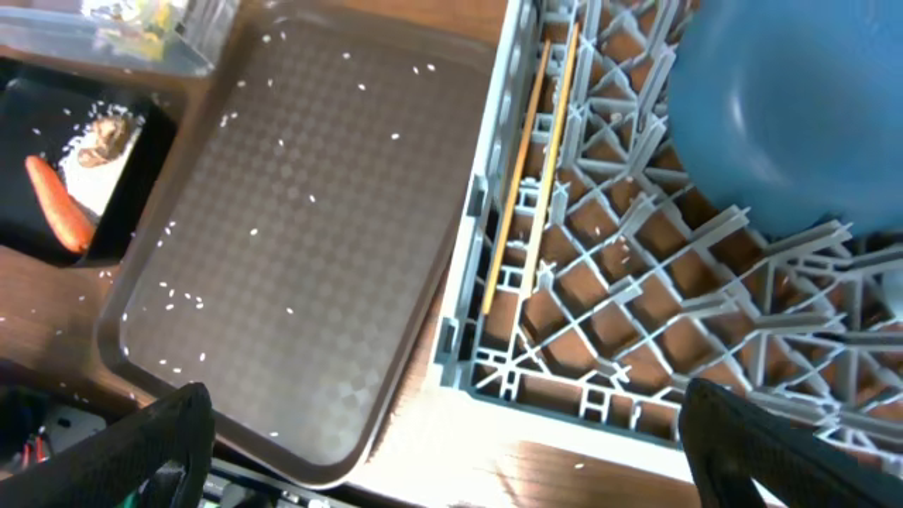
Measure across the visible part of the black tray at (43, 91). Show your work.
Physical size ≈ 20.6 cm
Edges: (48, 261), (91, 80)
Size in pixels = √((91 - 48)² + (261 - 80)²) = 186 px
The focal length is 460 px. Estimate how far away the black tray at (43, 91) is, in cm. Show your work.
Distance = focal length × physical size / size in pixels = 460 × 20.6 / 186 = 50.9 cm
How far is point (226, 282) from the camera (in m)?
0.429
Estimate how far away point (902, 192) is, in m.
0.258
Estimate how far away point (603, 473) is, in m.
0.340
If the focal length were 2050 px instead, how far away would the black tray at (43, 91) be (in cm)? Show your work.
Distance = focal length × physical size / size in pixels = 2050 × 20.6 / 186 = 227.0 cm
